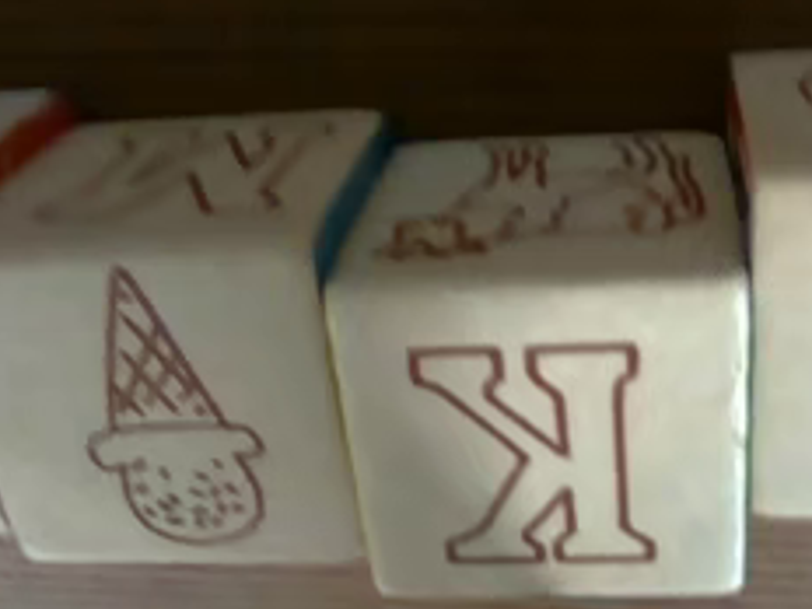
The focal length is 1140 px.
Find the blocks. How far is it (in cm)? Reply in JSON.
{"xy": [379, 390], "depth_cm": 8.4}
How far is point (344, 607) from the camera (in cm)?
13.6
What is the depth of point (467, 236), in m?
0.085
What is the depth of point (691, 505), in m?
0.086
